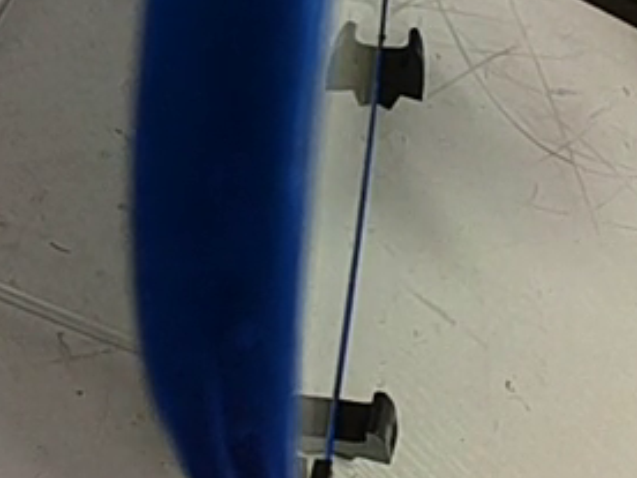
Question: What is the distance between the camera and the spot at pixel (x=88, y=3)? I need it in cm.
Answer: 27.6 cm

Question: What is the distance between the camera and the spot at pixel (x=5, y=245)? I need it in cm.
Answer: 22.1 cm

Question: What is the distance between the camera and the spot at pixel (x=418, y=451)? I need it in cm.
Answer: 26.6 cm

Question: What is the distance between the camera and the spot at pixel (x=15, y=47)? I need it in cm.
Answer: 25.1 cm

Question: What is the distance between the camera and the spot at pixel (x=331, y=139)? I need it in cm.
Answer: 31.0 cm

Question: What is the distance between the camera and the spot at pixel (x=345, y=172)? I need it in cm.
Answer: 30.6 cm

